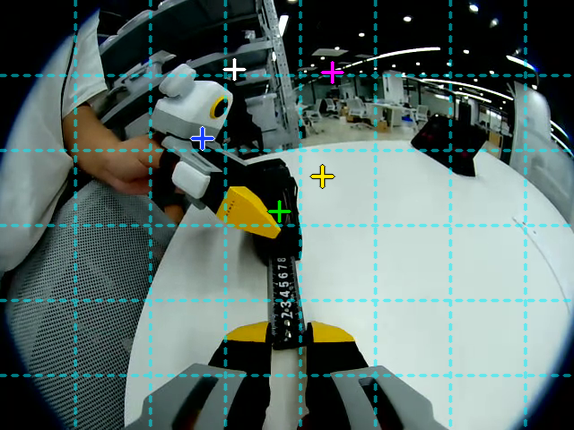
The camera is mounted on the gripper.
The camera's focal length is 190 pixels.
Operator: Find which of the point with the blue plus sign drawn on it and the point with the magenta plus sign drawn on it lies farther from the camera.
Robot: the point with the magenta plus sign drawn on it
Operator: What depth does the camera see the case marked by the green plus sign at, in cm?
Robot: 15.7 centimetres
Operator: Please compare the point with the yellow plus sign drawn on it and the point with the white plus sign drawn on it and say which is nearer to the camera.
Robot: the point with the yellow plus sign drawn on it
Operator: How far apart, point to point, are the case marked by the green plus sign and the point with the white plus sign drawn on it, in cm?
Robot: 128.2 centimetres
